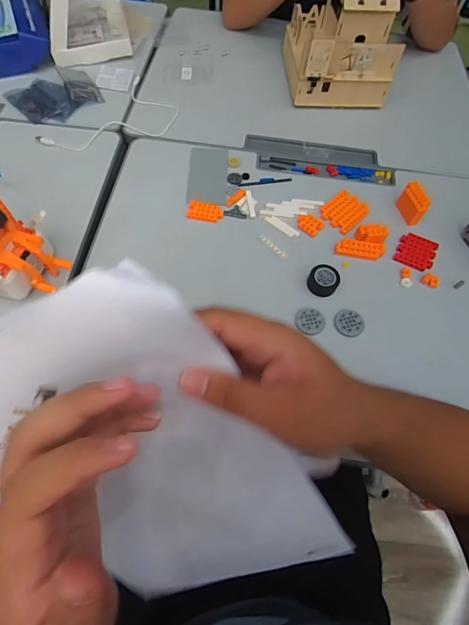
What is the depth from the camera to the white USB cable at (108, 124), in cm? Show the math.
Edge pixels: (36, 139), (140, 76)
Actual span across the line of sight: about 21.9 cm
Span in the image = sqrt((140 - 36)^2 + (139 - 76)^2) = 122 px
Focal length: about 350 px
Distance from the camera = focal length * actual span / span in the image = 350 * 21.9 / 122 = 62.8 cm
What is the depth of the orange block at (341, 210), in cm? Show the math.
Edge pixels: (330, 225), (358, 198)
Actual span across the line of sight: about 6.3 cm
Span in the image = sqrt((358 - 330)^2 + (225 - 198)^2) = 39 px
Distance from the camera = focal length * actual span / span in the image = 350 * 6.3 / 39 = 56.5 cm
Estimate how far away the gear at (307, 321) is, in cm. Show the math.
Edge pixels: (294, 321), (325, 321)
Actual span across the line of sight: about 4.2 cm
Span in the image = 325 - 294 = 31 px
Distance from the camera = focal length * actual span / span in the image = 350 * 4.2 / 31 = 47.4 cm
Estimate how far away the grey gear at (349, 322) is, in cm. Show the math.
Edge pixels: (333, 323), (364, 323)
Actual span across the line of sight: about 4.2 cm
Span in the image = 364 - 333 = 31 px
Distance from the camera = focal length * actual span / span in the image = 350 * 4.2 / 31 = 47.4 cm
